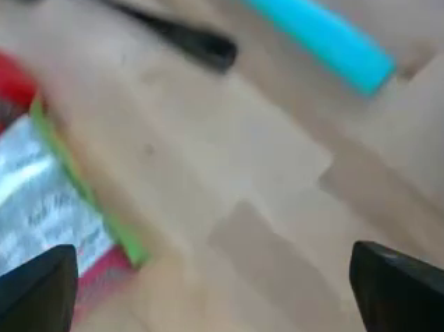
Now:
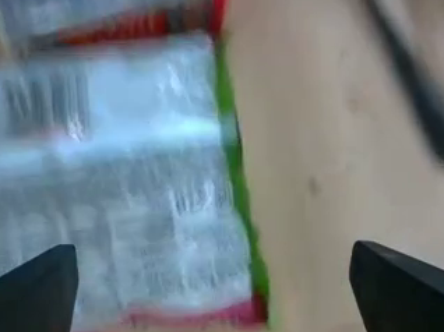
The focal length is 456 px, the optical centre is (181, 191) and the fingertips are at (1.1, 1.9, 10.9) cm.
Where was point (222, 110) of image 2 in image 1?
[52, 149]
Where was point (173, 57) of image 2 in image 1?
[3, 141]
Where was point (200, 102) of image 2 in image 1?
[29, 155]
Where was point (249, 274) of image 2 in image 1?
[106, 234]
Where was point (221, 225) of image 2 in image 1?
[67, 215]
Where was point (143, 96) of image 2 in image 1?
out of view
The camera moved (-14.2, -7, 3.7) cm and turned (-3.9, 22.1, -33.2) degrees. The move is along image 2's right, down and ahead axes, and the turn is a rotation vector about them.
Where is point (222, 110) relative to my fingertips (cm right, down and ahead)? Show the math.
In image 1: (52, 149)
Lens distortion: small
Corrected for the turn = (52, 149) rotated by (3.9, -22.1, 33.2) degrees = (-97, -27)
Parallax in x = -97 - 222 = -319 px
Pixels from centre = -97 - 181 = -278 px
Depth = (focal length × move right - pixels from centre × move ahead) / parallax = (456 × (-14.2) - (-278) × 3.7) / (-319) = (-6475.2 - (-1028.6)) / (-319) = -5446.6 / (-319) = 17.1 cm
Right of the camera = (x - centre x) × depth / focal length = (222 - 181) × 17.1 / 456 = 1.5 cm
Down from the camera = (y - centre y) × depth / focal length = (110 - 191) × 17.1 / 456 = -3.0 cm
From the fingertips = (right, down, depth) - fingertips = (1.5, -3.0, 17.1) - (1.1, 1.9, 10.9) = (0.4, -4.9, 6.2) cm
Between the fingers? no
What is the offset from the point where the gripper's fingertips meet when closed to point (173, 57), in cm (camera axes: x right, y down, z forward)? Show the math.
In image 1: (3, 141)
Lens distortion: small
Corrected for the turn = (3, 141) rotated by (3.9, -22.1, 33.2) degrees = (-153, -79)
Parallax in x = -153 - 173 = -326 px
Pixels from centre = -153 - 181 = -334 px
Depth = (focal length × move right - pixels from centre × move ahead) / parallax = (456 × (-14.2) - (-334) × 3.7) / (-326) = (-6475.2 - (-1235.8)) / (-326) = -5239.4 / (-326) = 16.1 cm
Right of the camera = (x - centre x) × depth / focal length = (173 - 181) × 16.1 / 456 = -0.3 cm
Down from the camera = (y - centre y) × depth / focal length = (57 - 191) × 16.1 / 456 = -4.7 cm
From the fingertips = (right, down, depth) - fingertips = (-0.3, -4.7, 16.1) - (1.1, 1.9, 10.9) = (-1.4, -6.6, 5.2) cm
Between the fingers? no
